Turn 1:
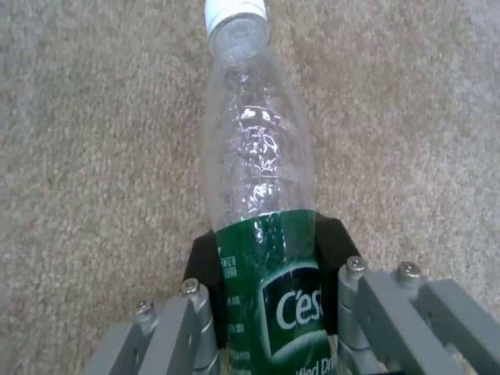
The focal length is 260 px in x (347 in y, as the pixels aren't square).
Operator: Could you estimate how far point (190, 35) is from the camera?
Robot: 15 cm
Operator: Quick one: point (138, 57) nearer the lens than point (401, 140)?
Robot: Yes
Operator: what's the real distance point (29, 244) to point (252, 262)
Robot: 10 cm
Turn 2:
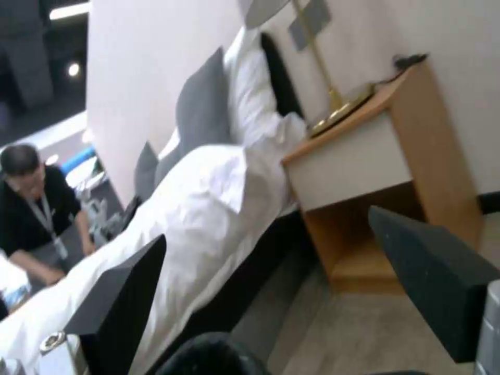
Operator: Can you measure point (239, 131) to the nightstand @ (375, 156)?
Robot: 57 cm
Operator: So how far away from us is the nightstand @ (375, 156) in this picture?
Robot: 64 cm
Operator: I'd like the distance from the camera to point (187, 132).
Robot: 112 cm
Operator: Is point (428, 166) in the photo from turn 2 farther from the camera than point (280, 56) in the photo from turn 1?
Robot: Yes
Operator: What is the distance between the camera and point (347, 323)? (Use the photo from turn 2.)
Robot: 80 cm
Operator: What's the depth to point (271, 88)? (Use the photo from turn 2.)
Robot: 110 cm
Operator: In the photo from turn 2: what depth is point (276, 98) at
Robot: 111 cm
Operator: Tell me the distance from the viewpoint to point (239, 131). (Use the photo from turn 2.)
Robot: 107 cm
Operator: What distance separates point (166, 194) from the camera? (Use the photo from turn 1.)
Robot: 13 cm
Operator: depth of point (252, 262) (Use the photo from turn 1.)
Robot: 9 cm
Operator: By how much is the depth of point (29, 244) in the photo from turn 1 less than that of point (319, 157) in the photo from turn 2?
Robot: 65 cm
